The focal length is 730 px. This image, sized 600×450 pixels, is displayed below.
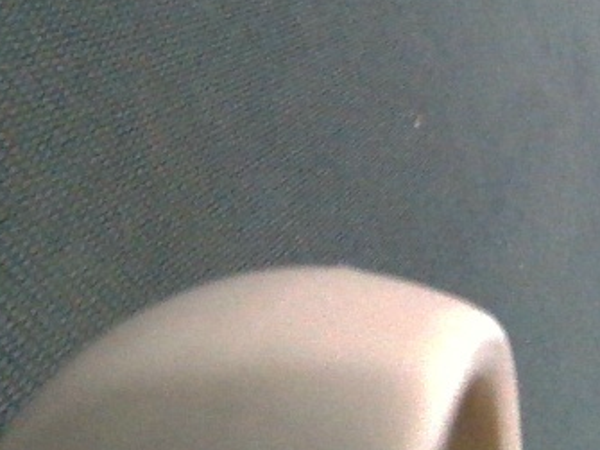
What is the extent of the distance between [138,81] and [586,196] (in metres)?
0.433

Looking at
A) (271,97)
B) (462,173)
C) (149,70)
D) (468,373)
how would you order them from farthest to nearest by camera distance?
(462,173) > (271,97) > (149,70) > (468,373)

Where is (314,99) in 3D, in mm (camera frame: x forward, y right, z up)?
(214, 4, 37)

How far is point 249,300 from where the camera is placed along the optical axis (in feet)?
0.283

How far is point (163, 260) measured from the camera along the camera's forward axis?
15.3cm

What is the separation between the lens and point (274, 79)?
0.198 meters

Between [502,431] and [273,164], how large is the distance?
0.122 meters

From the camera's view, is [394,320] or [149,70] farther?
[149,70]

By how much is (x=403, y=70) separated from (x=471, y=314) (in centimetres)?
21.5

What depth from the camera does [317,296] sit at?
80 mm

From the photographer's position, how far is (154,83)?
0.158 m

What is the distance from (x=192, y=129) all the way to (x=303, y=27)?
66 millimetres

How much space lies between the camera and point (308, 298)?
0.080m

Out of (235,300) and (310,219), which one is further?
(310,219)

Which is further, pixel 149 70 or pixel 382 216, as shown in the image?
pixel 382 216

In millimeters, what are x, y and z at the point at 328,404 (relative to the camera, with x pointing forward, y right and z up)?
(64, 3, -16)

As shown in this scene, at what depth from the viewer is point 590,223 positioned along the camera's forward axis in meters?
0.509

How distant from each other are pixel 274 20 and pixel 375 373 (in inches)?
6.08

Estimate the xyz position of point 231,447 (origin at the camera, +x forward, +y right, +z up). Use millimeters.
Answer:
(65, -6, -20)

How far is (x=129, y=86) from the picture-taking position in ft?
0.496

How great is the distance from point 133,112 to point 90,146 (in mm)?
15

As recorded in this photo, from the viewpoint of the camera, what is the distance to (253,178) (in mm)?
183

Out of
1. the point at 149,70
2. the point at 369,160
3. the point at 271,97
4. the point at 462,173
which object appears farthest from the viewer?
the point at 462,173
